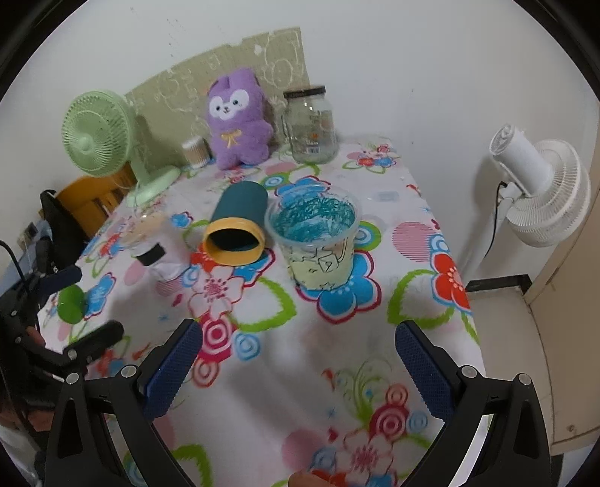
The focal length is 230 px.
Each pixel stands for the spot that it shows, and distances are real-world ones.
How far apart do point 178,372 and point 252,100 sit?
472 mm

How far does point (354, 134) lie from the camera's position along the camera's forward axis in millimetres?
498

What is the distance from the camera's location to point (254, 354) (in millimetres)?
177

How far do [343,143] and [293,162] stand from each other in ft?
0.439

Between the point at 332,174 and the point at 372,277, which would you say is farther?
the point at 332,174

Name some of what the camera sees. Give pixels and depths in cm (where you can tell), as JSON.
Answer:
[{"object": "white fan", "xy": [542, 187]}, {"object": "black band", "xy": [151, 256]}, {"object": "green fan", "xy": [100, 134]}, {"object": "clear plastic cup", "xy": [319, 239]}, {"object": "small container", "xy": [196, 151], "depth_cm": 50.9}, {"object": "glass jar", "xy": [311, 126]}]

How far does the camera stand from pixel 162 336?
0.658 feet

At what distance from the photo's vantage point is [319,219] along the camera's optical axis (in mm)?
215

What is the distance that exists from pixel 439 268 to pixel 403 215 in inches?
3.55

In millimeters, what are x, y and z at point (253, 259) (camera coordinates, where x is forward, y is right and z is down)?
(255, -52, 17)

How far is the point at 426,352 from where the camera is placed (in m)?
0.076

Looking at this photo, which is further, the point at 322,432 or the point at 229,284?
the point at 229,284

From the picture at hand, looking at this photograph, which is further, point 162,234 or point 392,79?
point 392,79

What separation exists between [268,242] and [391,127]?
0.420m

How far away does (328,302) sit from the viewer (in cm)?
20.3

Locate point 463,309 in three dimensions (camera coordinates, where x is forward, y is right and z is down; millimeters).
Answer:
(168, 151, 58)

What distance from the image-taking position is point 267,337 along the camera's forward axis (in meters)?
0.188

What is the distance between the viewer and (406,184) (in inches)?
12.61
